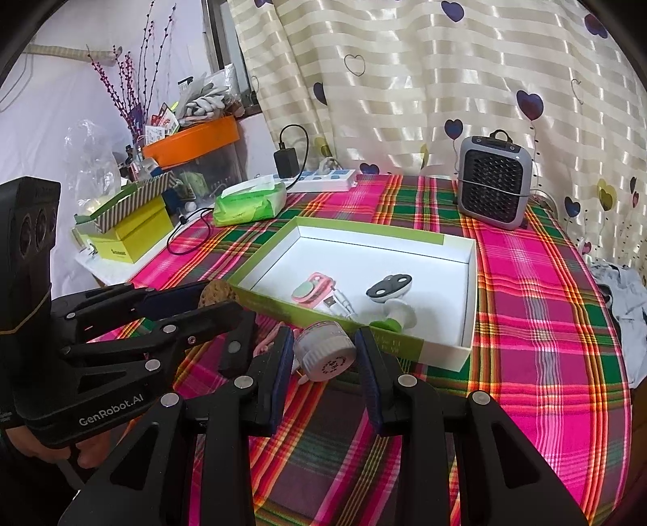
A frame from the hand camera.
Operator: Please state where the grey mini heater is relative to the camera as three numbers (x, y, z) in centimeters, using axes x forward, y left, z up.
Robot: (27.0, -24.7, 14.3)
